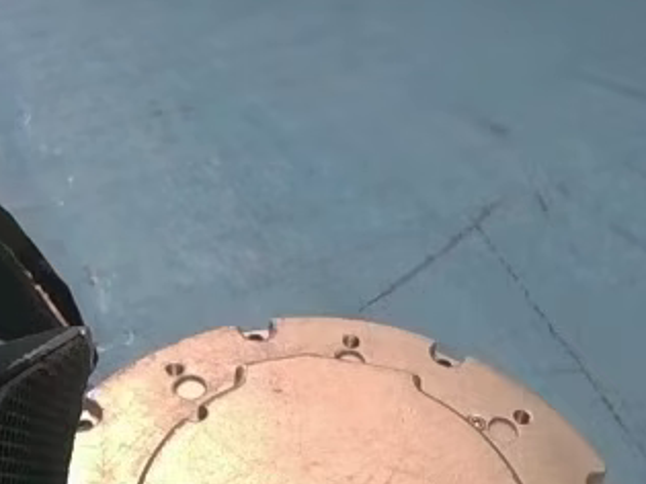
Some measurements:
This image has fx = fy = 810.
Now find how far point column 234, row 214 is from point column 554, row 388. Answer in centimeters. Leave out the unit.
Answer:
10.3
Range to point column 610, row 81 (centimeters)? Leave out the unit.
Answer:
31.8
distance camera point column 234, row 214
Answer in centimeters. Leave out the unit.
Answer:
24.2
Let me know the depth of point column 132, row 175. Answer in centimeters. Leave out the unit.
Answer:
25.4
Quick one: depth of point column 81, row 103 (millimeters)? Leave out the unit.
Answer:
287
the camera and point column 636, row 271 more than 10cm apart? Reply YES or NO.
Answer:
YES.
